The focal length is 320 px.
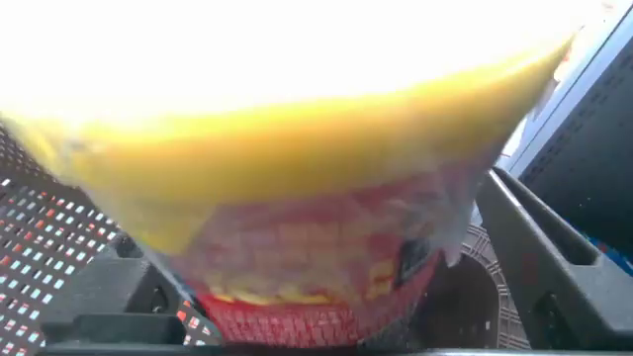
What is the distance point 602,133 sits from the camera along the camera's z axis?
401 mm

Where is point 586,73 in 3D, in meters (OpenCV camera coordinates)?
(0.327, -0.132, 0.393)

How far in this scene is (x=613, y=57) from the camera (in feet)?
1.160

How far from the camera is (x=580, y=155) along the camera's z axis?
1.426ft

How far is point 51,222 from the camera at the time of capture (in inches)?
10.33

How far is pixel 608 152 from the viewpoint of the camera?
405 millimetres

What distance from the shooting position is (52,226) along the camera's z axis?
260 mm

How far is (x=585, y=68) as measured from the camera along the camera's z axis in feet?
1.289

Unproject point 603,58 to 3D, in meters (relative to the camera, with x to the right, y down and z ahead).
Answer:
(0.322, -0.138, 0.364)

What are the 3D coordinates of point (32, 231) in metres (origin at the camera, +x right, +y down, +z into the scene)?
(-0.230, 0.040, 0.258)

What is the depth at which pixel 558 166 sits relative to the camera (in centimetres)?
46.8

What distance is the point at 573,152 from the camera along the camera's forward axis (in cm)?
44.1
